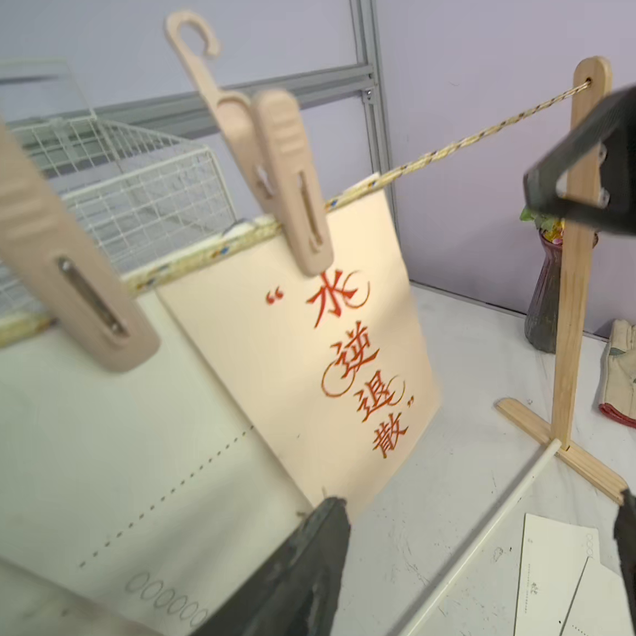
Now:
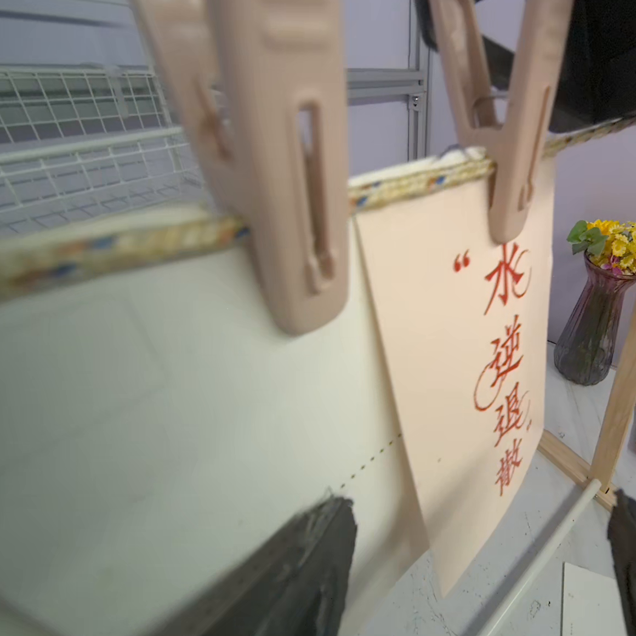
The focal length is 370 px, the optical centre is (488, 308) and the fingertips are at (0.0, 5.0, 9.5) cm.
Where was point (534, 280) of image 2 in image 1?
[375, 291]
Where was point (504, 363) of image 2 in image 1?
[354, 359]
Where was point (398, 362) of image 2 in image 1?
[230, 375]
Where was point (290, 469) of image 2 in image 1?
[146, 460]
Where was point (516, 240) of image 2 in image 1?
[335, 268]
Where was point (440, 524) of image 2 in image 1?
[318, 484]
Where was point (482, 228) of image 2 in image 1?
[290, 268]
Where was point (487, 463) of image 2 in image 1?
[358, 435]
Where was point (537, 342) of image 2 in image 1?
[395, 337]
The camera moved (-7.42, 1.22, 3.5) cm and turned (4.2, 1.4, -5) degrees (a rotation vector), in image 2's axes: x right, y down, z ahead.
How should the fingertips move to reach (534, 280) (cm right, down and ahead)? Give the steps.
Match in image 1: (375, 291)
Lens distortion: small
With the camera's turn undone = (375, 291) rotated by (-4.2, -1.4, 5) degrees = (366, 308)
Shift in x = 366 - 534 = -168 px
Pixels from centre = 366 - 488 = -122 px
Depth = (focal length · move right - pixels from centre · move ahead) / shift = (370 · (-7.42) - (-122) · 3.5) / (-168) = (-2745.4 - (-427)) / (-168) = -2318.4 / (-168) = 13.8 cm
Right of the camera = (x - centre x) · depth / focal length = (534 - 488) · 13.8 / 370 = 1.7 cm
Down from the camera = (y - centre y) · depth / focal length = (280 - 308) · 13.8 / 370 = -1.0 cm
From the fingertips = (right, down, depth) - fingertips = (1.7, -1.0, 13.8) - (0.0, 5.0, 9.5) = (1.7, -6.0, 4.3) cm
Would closing now pinch that exact spot? no
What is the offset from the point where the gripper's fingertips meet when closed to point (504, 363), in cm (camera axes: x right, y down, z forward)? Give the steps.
Match in image 1: (354, 359)
Lens distortion: small
With the camera's turn undone = (354, 359) rotated by (-4.2, -1.4, 5) degrees = (337, 375)
Shift in x = 337 - 504 = -167 px
Pixels from centre = 337 - 488 = -151 px
Depth = (focal length · move right - pixels from centre · move ahead) / shift = (370 · (-7.42) - (-151) · 3.5) / (-167) = (-2745.4 - (-528.5)) / (-167) = -2216.9 / (-167) = 13.3 cm
Right of the camera ≈ 0.6 cm
Down from the camera ≈ 1.8 cm
From the fingertips = (right, down, depth) - fingertips = (0.6, 1.8, 13.3) - (0.0, 5.0, 9.5) = (0.6, -3.2, 3.8) cm
Would closing now pinch that exact spot? no
